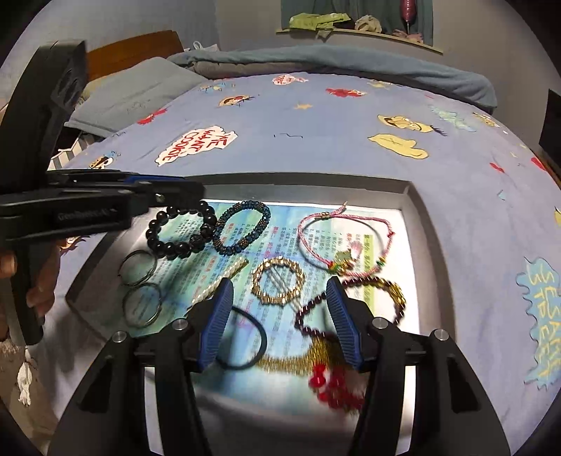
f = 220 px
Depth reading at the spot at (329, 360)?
11.0 centimeters
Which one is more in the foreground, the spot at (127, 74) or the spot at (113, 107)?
the spot at (113, 107)
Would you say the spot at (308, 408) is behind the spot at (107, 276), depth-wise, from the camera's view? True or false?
false
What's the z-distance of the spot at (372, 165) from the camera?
25.2 centimeters
